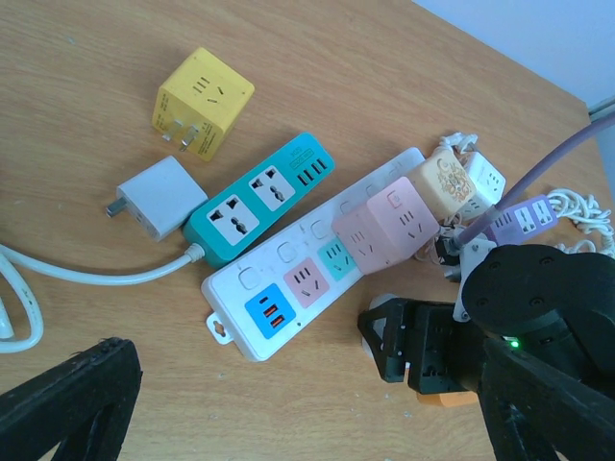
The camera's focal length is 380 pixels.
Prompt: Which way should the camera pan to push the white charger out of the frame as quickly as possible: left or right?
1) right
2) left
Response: 1

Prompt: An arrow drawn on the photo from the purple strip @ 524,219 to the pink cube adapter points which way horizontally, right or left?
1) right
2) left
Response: 2

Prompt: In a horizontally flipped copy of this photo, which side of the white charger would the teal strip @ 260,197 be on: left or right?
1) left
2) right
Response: 1

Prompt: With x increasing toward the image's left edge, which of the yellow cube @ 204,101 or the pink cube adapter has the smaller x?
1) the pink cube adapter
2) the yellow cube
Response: 1

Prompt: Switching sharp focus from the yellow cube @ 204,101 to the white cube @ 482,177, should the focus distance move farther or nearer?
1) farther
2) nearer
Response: 1

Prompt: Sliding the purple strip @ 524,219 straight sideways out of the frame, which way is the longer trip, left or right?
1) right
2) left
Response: 2

